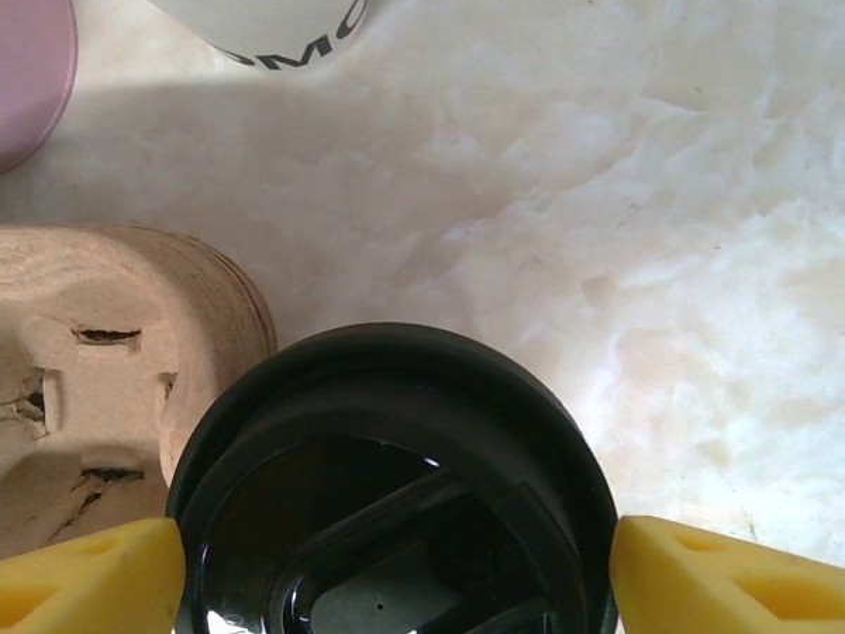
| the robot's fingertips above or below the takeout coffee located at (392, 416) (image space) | Below. |
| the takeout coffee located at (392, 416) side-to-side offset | Left: 1 millimeter. |
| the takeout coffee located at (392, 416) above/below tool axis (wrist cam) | Up: 24 millimeters. |
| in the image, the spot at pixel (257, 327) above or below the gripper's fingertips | Above. |
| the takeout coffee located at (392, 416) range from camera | 86 millimeters. |
